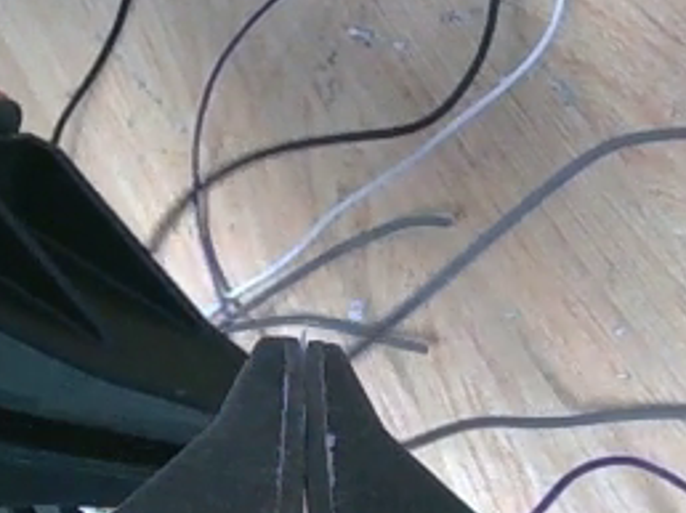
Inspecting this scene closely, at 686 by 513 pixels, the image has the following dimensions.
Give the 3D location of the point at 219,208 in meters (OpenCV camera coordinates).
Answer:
(-0.038, -0.015, 0.321)

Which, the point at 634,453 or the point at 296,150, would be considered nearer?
the point at 634,453

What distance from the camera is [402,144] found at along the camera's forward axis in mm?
295

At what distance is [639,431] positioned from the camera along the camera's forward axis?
0.261 meters

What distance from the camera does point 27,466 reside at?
16.5 centimetres

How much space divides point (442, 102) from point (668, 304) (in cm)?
8.2

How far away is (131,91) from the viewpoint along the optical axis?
33.9 centimetres

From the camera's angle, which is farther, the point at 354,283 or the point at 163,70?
the point at 163,70

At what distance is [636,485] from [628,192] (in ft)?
0.240

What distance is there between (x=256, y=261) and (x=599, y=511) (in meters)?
0.121

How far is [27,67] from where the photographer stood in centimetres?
36.0

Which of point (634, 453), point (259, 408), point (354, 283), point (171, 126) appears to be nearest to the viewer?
point (259, 408)

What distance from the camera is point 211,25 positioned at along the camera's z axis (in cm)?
32.7

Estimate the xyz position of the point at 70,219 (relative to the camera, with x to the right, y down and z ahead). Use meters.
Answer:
(-0.049, -0.007, 0.186)

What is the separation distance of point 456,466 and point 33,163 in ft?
0.479

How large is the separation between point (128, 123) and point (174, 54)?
0.089ft

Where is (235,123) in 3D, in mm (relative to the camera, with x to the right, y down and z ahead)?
(-33, -41, 320)

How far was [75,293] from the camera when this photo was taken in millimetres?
165

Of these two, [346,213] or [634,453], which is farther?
[346,213]

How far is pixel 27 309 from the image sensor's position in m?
0.160

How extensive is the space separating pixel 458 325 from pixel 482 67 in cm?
7.1

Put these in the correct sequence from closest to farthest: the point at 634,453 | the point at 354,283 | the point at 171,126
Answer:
the point at 634,453 < the point at 354,283 < the point at 171,126

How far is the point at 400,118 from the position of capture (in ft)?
0.971
